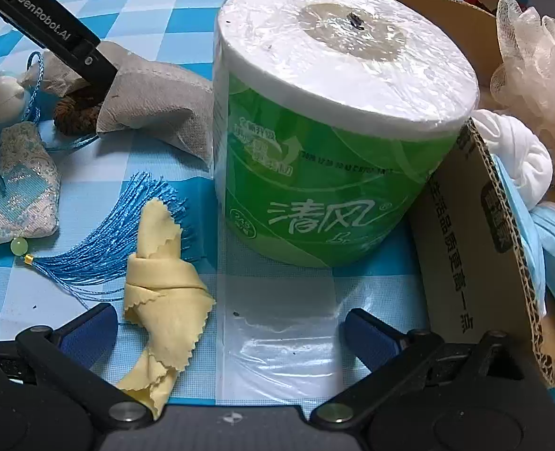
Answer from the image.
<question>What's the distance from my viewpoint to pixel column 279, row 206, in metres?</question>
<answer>Roughly 0.128 m from the viewpoint.</answer>
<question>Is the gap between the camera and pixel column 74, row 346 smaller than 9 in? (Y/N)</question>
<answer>Y</answer>
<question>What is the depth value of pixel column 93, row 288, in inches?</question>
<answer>Roughly 5.8 in.</answer>
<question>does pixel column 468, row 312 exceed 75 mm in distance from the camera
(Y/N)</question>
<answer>Y</answer>
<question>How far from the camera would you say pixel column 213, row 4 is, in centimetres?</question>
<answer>Maybe 29.8 cm.</answer>
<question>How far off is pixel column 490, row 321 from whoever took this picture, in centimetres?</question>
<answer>The camera is 10.8 cm from pixel column 490, row 321.</answer>
